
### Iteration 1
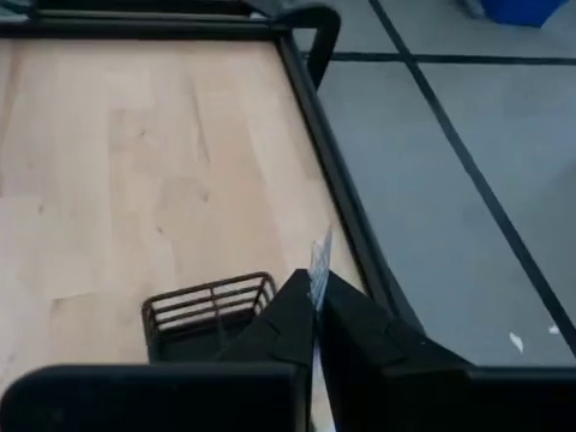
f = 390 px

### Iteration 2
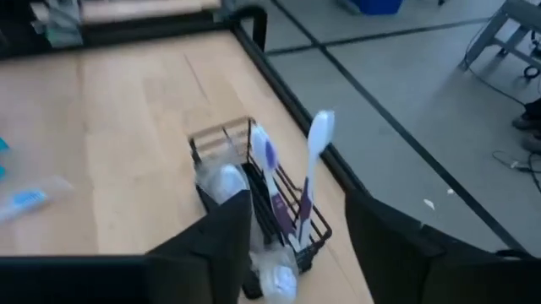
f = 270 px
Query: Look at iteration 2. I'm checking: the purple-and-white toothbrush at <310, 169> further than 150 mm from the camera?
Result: Yes
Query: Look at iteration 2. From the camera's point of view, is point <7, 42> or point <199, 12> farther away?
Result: Looks like point <199, 12>.
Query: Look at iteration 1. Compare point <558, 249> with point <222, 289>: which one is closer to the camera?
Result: Point <222, 289> is nearer.
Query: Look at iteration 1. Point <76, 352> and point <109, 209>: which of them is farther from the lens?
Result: The more distant is point <109, 209>.
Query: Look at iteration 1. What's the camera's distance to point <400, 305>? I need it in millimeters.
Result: It's roughly 320 mm from the lens.
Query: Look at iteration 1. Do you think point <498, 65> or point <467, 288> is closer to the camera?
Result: Point <467, 288>.
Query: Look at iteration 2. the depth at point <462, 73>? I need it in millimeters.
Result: Close to 2105 mm.
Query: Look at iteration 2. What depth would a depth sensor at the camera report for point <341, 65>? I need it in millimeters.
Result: Close to 1986 mm.
